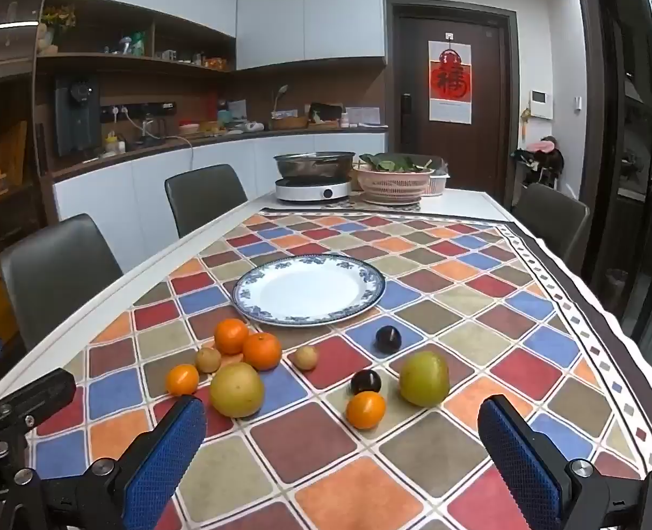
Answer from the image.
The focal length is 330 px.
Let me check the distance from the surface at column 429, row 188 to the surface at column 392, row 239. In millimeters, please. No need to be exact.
around 530 mm
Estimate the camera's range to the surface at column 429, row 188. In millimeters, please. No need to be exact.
around 1111 mm
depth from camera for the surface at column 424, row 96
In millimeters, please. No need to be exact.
around 2226 mm
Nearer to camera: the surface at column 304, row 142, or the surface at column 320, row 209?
the surface at column 320, row 209
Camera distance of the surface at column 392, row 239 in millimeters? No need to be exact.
around 684 mm
